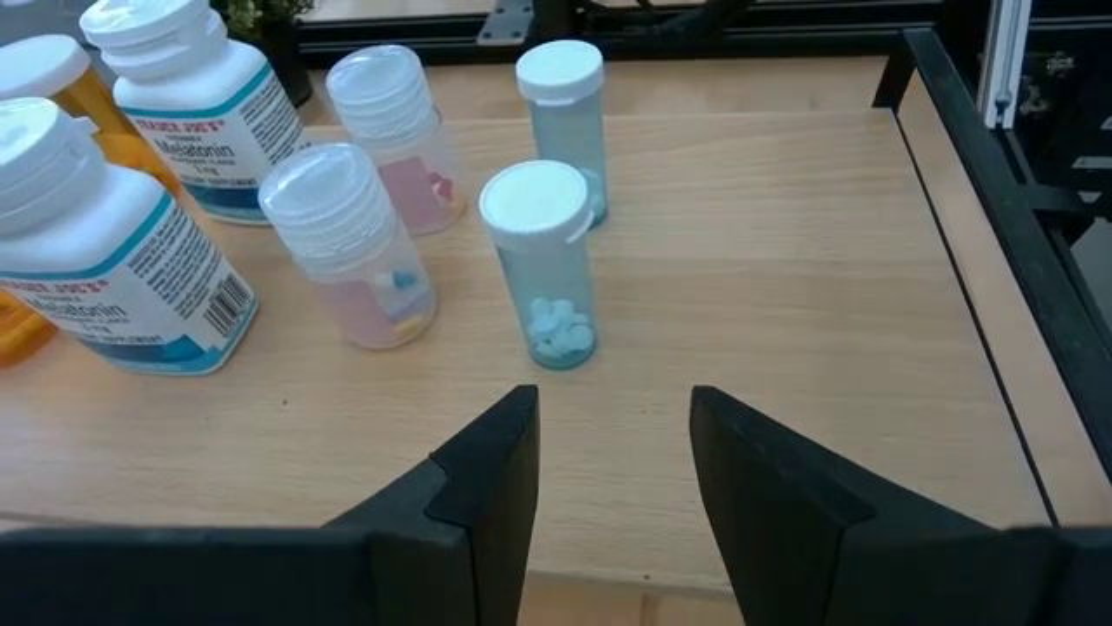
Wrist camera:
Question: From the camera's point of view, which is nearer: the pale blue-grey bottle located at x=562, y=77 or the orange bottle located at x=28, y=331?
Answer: the pale blue-grey bottle

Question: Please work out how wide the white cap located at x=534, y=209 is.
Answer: 0.025 meters

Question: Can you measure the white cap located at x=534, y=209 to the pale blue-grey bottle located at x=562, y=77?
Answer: 0.056 meters

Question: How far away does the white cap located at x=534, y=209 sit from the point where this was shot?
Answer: 0.131 meters

